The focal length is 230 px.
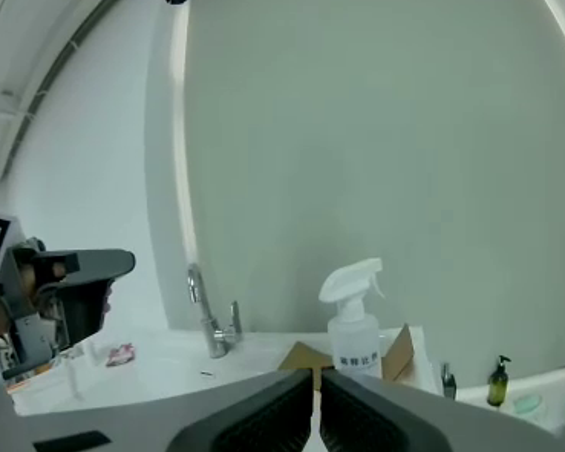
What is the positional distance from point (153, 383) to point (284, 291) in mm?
487

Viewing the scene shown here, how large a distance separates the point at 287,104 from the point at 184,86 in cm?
52.2

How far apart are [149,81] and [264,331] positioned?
1.06 metres

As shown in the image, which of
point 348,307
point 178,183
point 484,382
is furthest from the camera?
point 178,183

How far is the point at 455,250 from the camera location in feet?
1.82

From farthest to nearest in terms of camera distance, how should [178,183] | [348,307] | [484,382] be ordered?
[178,183], [484,382], [348,307]

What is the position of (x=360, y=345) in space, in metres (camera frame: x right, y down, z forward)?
(0.087, 0.138, 0.234)

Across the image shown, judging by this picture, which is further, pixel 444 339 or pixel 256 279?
pixel 256 279

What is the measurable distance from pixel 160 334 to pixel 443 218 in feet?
3.29

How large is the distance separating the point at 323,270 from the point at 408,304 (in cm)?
28.6

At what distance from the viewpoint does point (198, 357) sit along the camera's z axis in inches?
23.15

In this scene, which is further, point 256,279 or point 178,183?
point 178,183

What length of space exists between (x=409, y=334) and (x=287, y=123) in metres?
0.71

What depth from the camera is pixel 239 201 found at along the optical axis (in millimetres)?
826

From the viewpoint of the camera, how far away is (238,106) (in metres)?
0.83

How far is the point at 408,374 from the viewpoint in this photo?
1.094ft

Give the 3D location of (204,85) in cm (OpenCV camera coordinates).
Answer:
(-33.5, -58.4, 89.2)

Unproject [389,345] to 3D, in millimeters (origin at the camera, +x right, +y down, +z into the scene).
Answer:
(234, 267, 437)

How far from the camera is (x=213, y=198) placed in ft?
2.86

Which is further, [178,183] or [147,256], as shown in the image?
[178,183]

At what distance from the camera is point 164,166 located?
33.59 inches

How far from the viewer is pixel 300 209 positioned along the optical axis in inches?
29.09

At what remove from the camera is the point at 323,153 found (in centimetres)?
70.8
